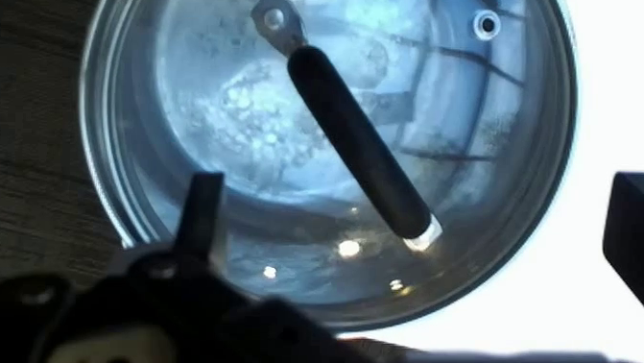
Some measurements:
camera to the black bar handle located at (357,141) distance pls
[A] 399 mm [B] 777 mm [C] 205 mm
C
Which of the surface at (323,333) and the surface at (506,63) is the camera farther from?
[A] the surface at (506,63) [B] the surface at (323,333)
A
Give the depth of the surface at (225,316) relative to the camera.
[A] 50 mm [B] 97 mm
B
